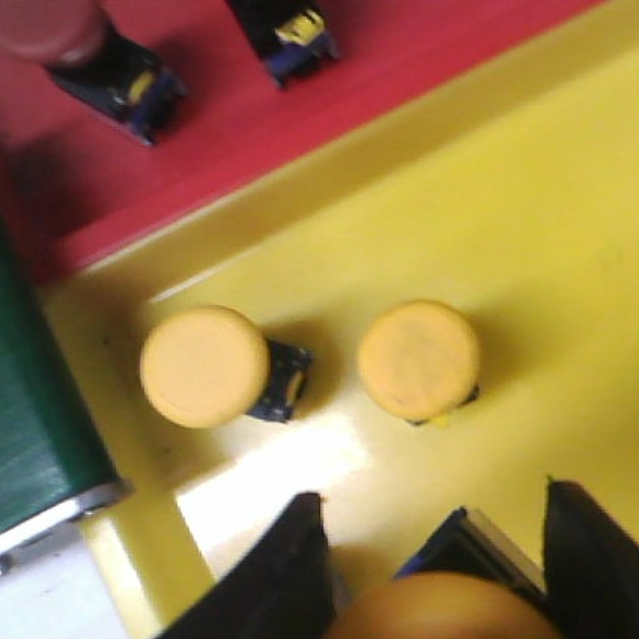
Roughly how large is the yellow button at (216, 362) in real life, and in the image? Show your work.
Real size ≈ 3.9 cm
Endpoints: (143, 387), (267, 346)
Size in pixels = √((267 - 143)² + (387 - 346)²) = 131 px
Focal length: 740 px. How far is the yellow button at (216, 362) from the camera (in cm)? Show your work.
Distance = focal length · real size / size in pixels = 740 · 3.9 / 131 = 22.0 cm
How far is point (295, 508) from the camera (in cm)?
10.5
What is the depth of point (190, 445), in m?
0.296
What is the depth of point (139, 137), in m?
0.296
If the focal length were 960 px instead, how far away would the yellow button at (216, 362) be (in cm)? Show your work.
Distance = focal length · real size / size in pixels = 960 · 3.9 / 131 = 28.6 cm
